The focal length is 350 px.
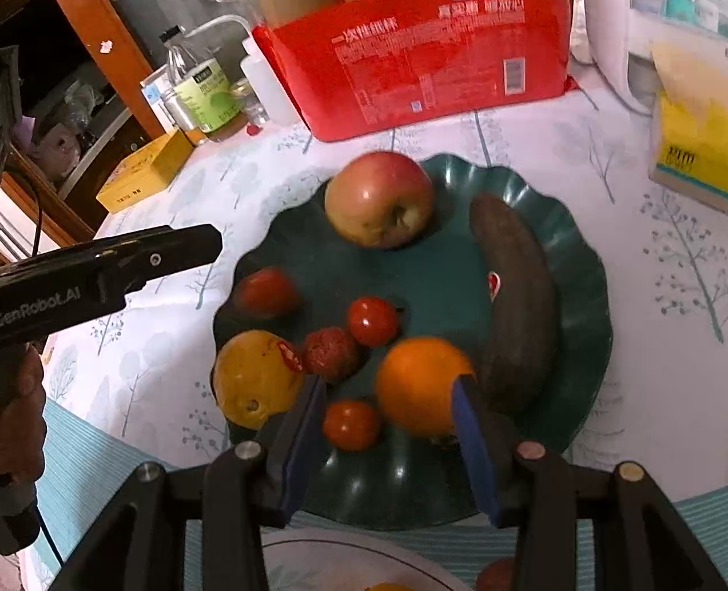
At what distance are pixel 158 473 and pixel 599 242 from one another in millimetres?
255

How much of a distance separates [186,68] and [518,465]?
1.799ft

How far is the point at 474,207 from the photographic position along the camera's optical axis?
0.678ft

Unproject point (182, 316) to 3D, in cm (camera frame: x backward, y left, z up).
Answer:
(-28.6, 16.4, -1.9)

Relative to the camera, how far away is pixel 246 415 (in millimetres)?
170

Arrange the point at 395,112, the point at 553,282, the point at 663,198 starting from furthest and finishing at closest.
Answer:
the point at 395,112 > the point at 663,198 > the point at 553,282

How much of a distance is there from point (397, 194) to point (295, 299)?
0.318 ft

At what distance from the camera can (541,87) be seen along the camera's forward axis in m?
0.270

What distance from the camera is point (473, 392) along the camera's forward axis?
0.337 ft

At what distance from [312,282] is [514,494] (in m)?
0.202

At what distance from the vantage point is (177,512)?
0.066m

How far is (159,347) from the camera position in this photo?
0.278 metres

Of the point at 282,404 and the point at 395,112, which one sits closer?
the point at 282,404

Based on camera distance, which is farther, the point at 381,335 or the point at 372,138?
the point at 372,138

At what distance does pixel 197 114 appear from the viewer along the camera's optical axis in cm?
41.5

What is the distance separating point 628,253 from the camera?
0.181 meters

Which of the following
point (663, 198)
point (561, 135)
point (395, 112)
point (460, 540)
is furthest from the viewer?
point (395, 112)

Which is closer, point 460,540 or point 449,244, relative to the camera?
point 460,540

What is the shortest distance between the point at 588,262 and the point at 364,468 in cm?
16.6

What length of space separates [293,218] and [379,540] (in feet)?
0.745

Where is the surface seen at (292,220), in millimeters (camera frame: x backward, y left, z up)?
(-262, 56, 58)

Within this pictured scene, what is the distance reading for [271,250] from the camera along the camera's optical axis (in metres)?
0.257

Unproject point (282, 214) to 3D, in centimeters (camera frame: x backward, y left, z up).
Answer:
(-26.2, 6.4, 6.3)
